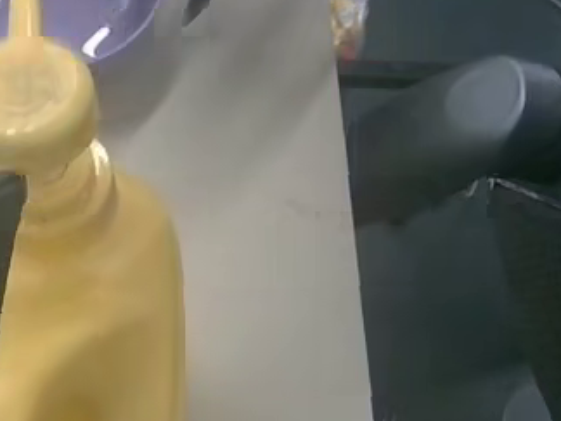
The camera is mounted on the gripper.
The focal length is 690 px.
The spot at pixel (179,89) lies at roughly 42.3cm from the camera.
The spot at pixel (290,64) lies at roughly 45.3cm from the camera.
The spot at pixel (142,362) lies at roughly 18.4cm from the camera.
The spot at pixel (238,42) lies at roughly 44.8cm from the camera.
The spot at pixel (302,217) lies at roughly 40.8cm from the camera.
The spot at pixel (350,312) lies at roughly 39.0cm from the camera.
